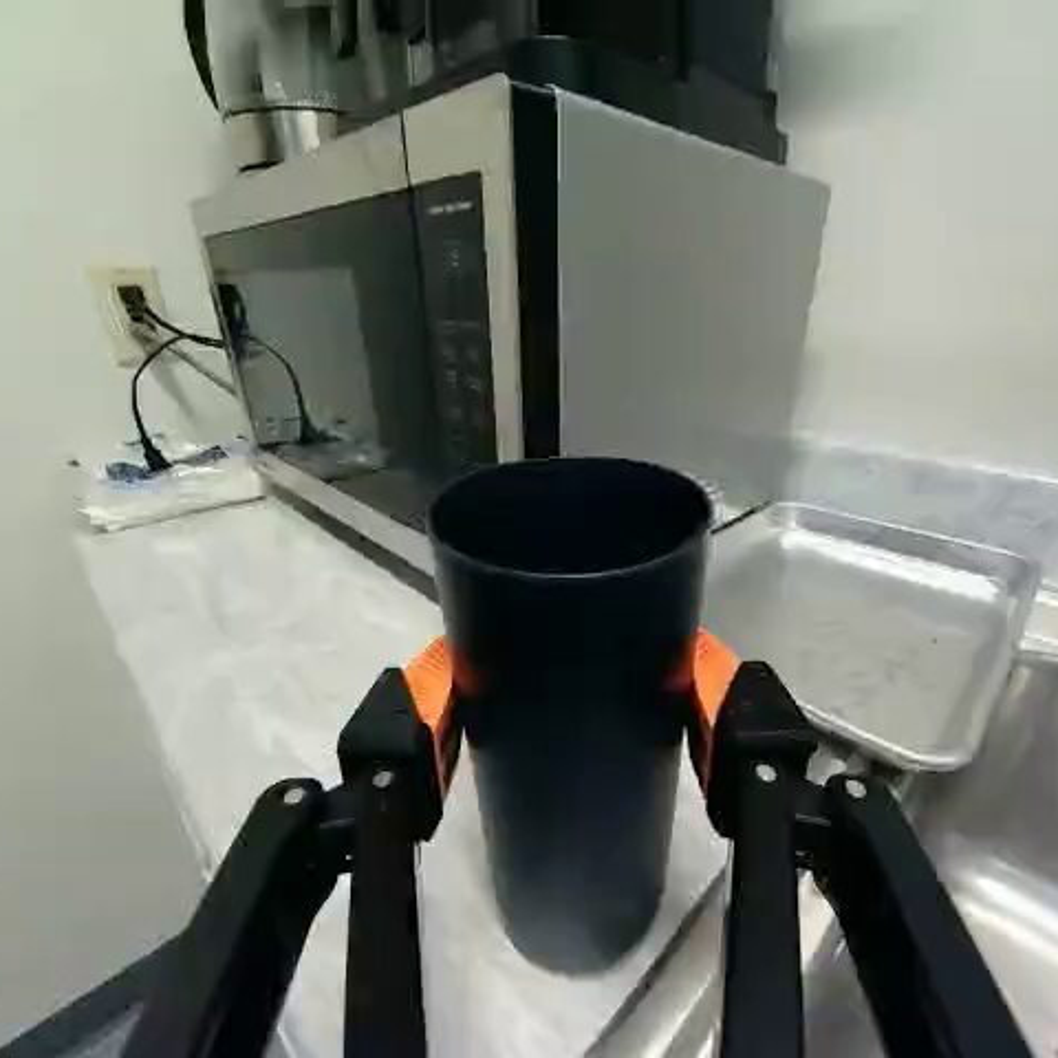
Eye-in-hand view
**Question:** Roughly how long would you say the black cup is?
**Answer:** 17.7 cm.

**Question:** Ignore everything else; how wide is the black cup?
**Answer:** 6.2 cm wide.

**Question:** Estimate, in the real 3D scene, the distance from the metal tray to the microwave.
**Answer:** About 30.4 cm.

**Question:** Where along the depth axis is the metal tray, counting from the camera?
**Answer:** 43.2 cm, roughly.

